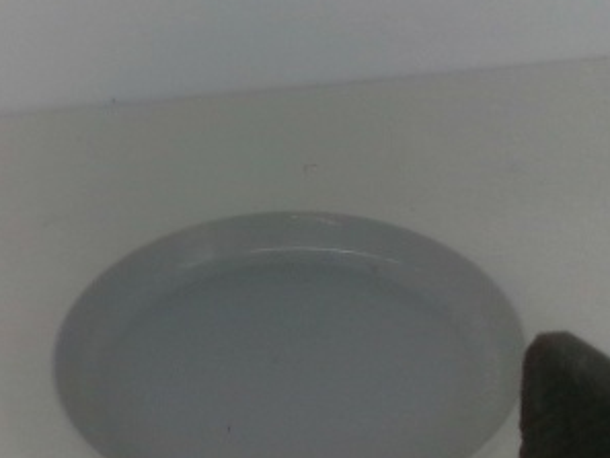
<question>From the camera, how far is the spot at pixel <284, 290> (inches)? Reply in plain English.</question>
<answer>It's 17.1 in away.</answer>
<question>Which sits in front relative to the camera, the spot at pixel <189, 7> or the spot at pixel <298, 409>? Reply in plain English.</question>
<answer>The spot at pixel <298, 409> sits closer.</answer>
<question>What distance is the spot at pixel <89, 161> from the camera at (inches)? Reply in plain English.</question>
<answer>Approximately 22.1 in.</answer>
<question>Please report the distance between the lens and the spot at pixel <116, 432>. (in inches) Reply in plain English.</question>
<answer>13.9 in from the camera.</answer>
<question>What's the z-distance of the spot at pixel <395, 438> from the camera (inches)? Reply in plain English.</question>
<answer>I'd estimate 13.8 in.</answer>
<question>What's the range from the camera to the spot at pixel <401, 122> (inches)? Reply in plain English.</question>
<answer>Around 23.4 in.</answer>
